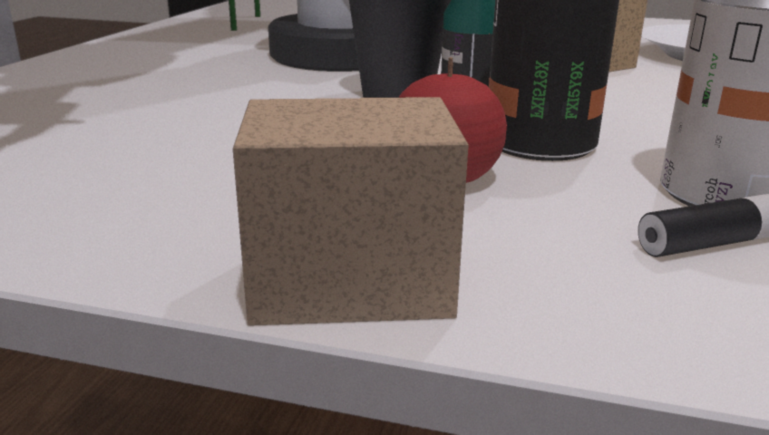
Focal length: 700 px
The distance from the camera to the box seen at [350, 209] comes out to 0.25 m.
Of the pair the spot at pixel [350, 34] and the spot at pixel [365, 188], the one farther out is the spot at pixel [350, 34].
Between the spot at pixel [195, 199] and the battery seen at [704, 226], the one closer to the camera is the battery seen at [704, 226].
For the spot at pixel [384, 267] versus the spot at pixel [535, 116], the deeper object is the spot at pixel [535, 116].
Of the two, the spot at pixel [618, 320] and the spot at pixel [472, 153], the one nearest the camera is the spot at pixel [618, 320].
